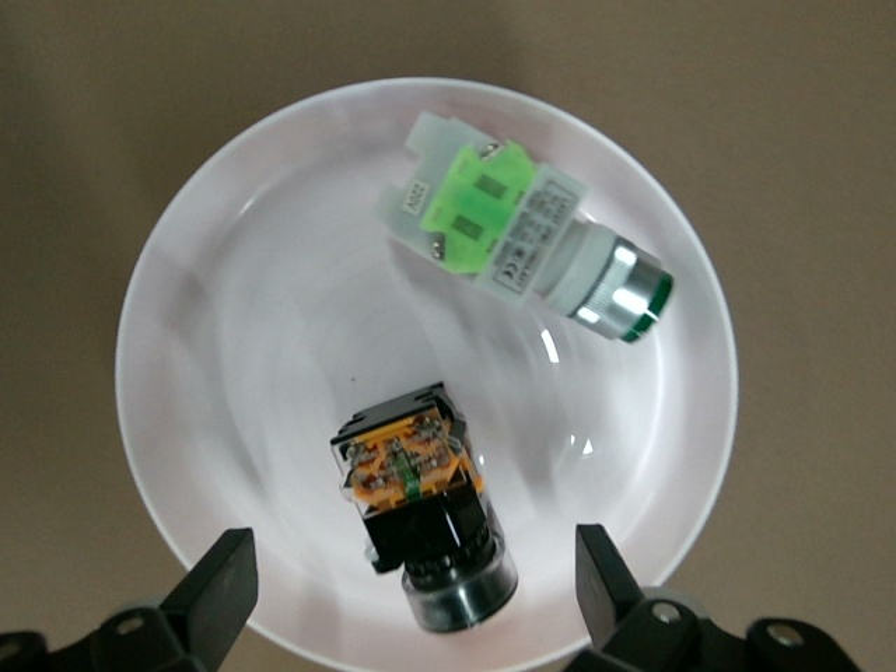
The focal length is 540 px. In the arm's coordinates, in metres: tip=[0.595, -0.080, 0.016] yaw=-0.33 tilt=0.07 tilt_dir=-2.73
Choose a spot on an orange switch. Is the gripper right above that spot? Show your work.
Orange switch: pixel (412, 483)
Where the gripper would land: (415, 535)
Offset right in the image ≈ 0.000 m
Offset up in the image ≈ 0.020 m
Image right, in the arm's axes = (cos(yaw), sin(yaw)) = (cos(-0.33), sin(-0.33)) = (0.946, -0.324)
Image up, in the arm's axes = (-sin(yaw), cos(yaw)) = (0.324, 0.946)
Move = offset right × image right + offset up × image up = 0.000 × (0.946, -0.324) + 0.020 × (0.324, 0.946) = (0.006, 0.019) m
Target = tip + move = (0.595, -0.080) + (0.006, 0.019) = (0.601, -0.061) m
Distance to move = √(0.006² + 0.019²) = 0.01992 m
Lined up (within 0.02 m)? 0.01992 < 0.02, so yes
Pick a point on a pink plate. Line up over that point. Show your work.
Pink plate: pixel (251, 349)
Where the gripper would land: (415, 535)
Offset right in the image ≈ -0.055 m
Offset up in the image ≈ 0.054 m
Image right, in the arm's axes = (cos(yaw), sin(yaw)) = (cos(-0.33), sin(-0.33)) = (0.946, -0.324)
Image up, in the arm's axes = (-sin(yaw), cos(yaw)) = (0.324, 0.946)
Move = offset right × image right + offset up × image up = -0.055 × (0.946, -0.324) + 0.054 × (0.324, 0.946) = (-0.035, 0.069) m
Target = tip + move = (0.595, -0.080) + (-0.035, 0.069) = (0.560, -0.011) m
Distance to move = √((-0.035)² + 0.069²) = 0.077 m
Lined up already (within 0.02 m)? 0.077 ≥ 0.02, so no
